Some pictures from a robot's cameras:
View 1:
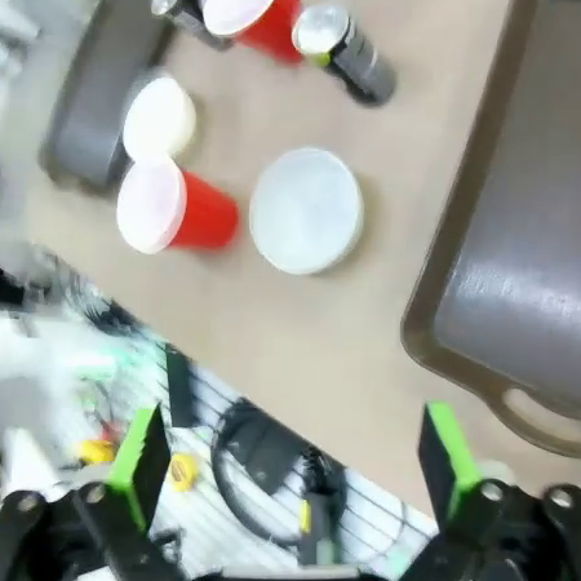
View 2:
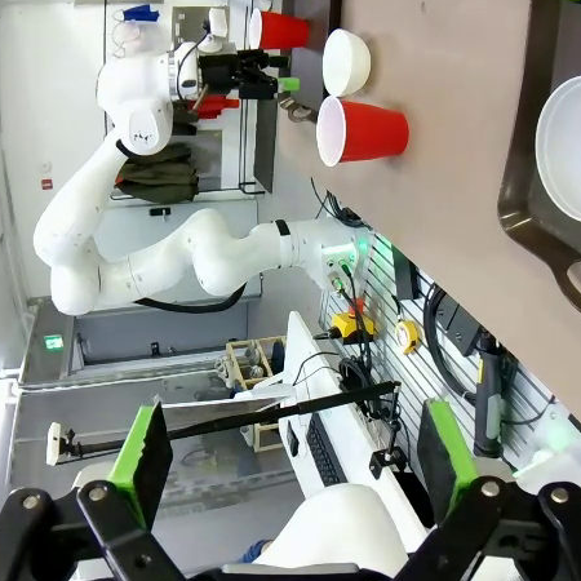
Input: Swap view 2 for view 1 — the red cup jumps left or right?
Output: left
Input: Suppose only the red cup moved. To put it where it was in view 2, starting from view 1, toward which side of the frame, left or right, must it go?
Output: right
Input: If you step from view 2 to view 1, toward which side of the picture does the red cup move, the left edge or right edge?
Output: left edge
